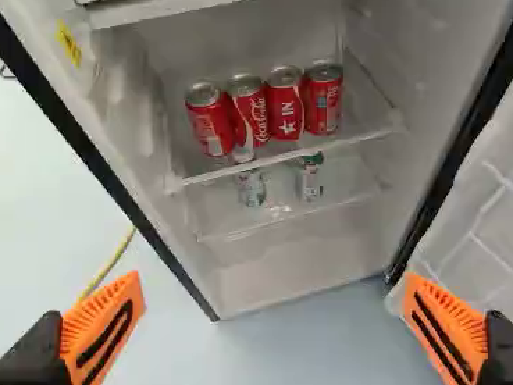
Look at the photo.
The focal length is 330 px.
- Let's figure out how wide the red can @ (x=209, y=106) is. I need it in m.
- I'd estimate 0.058 metres.
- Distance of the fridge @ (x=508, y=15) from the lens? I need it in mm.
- Estimated at 318 millimetres.
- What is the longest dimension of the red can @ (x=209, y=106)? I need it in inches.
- Maybe 4.3 inches.
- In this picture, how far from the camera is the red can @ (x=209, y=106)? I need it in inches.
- Approximately 17.8 inches.
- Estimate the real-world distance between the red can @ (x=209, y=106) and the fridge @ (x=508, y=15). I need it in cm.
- It comes to 34.9 centimetres.
